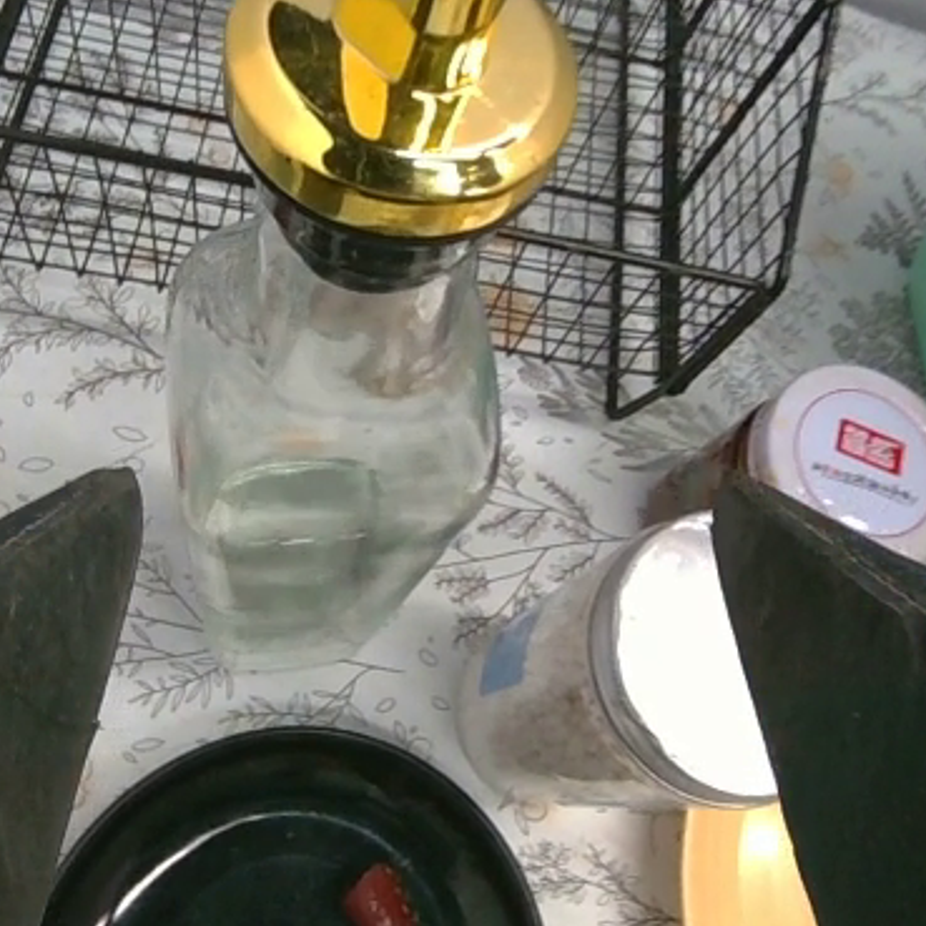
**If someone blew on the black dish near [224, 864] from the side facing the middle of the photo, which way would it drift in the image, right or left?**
Left.

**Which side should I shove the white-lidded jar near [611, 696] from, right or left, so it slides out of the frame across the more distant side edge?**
Right.

